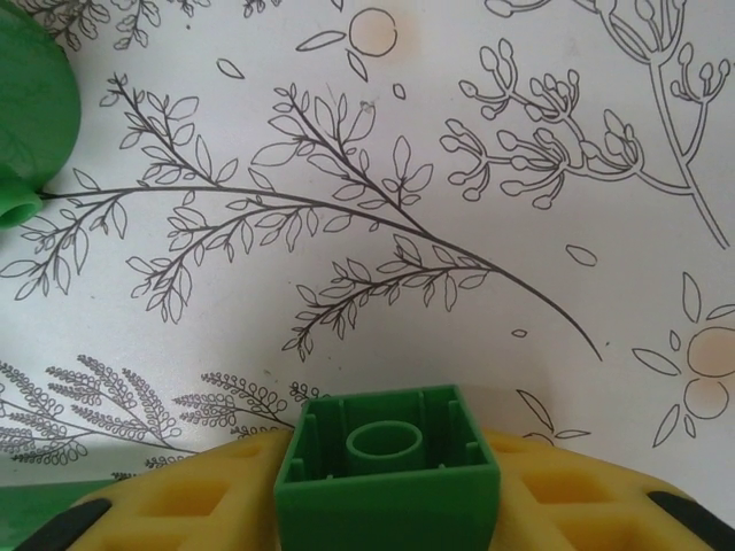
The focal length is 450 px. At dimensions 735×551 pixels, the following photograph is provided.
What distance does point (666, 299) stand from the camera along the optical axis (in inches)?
3.53

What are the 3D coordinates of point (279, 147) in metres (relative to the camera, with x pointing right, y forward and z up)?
(-0.018, 0.086, 0.025)

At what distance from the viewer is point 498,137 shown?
86 mm

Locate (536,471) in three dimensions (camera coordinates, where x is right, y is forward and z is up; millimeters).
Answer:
(26, 71, -31)

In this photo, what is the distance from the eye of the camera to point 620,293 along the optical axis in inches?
3.52

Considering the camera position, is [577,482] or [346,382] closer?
[577,482]

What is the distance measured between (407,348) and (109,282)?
6.1 cm

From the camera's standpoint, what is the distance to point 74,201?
87mm

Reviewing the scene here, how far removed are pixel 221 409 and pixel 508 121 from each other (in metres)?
0.081

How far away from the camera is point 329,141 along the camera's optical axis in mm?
86

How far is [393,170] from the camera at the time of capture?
87 mm

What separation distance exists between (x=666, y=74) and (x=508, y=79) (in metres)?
0.030

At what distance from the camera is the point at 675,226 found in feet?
0.289

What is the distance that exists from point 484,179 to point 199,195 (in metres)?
0.055

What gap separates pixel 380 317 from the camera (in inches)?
3.55
